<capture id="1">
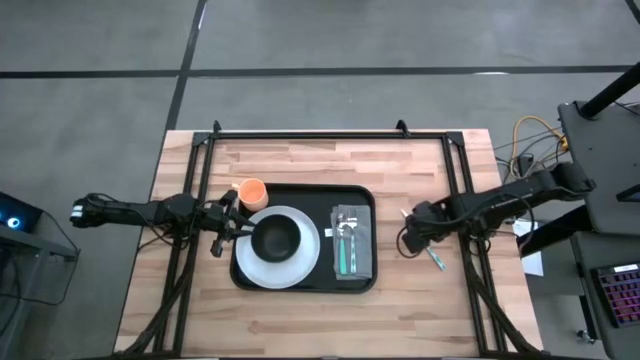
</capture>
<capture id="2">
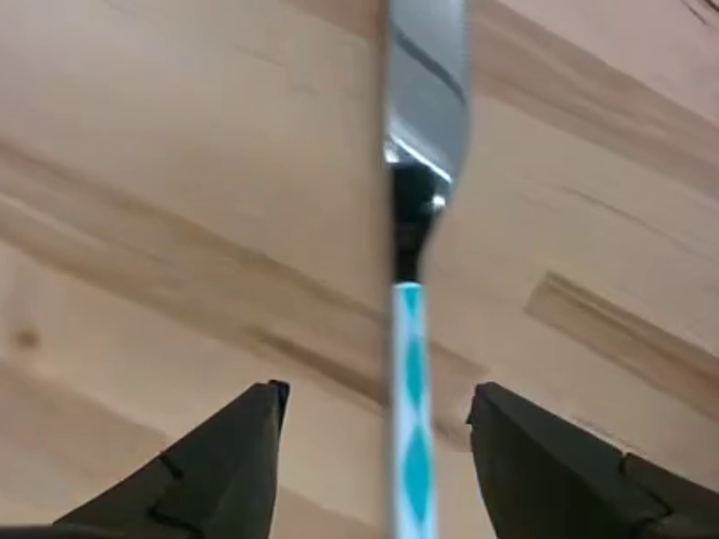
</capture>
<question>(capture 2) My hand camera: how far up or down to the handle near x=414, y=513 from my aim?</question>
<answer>Roughly 46 mm down.</answer>
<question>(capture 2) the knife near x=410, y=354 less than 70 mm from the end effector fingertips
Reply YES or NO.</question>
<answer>YES</answer>
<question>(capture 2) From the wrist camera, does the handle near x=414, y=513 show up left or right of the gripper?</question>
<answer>Right.</answer>
